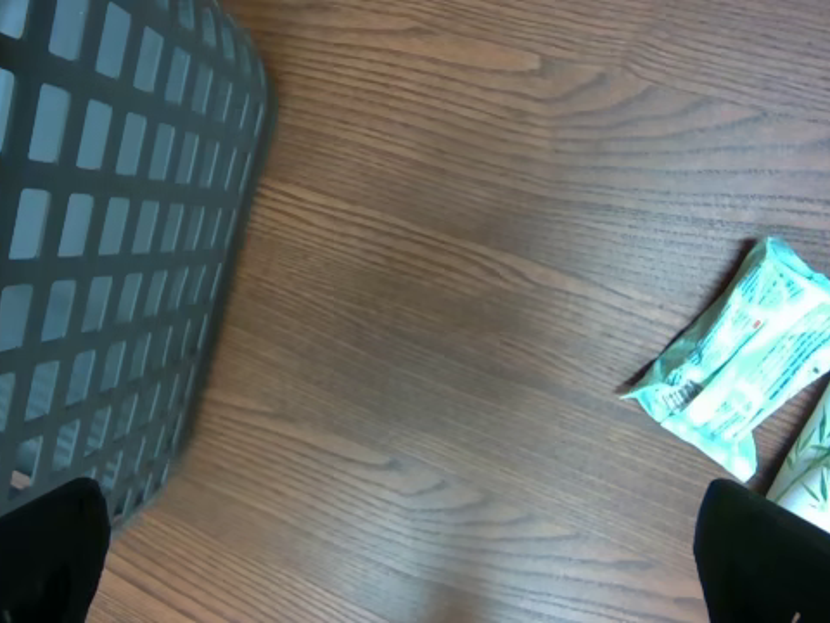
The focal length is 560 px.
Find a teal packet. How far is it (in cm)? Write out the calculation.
Position in the image: (787, 326)
Edge pixels: (685, 439), (825, 277)
Size in pixels = √((825 − 685)² + (439 − 277)²) = 214 px
Actual size ≈ 11.5 cm
Distance from the camera = focal length × actual size ÷ size in pixels = 560 × 11.5 ÷ 214 = 30.1 cm
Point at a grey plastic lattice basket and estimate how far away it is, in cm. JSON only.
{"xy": [75, 113], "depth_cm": 20.0}
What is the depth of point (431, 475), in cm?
39.5
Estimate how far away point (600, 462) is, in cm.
36.6
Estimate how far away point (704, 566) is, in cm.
8.7
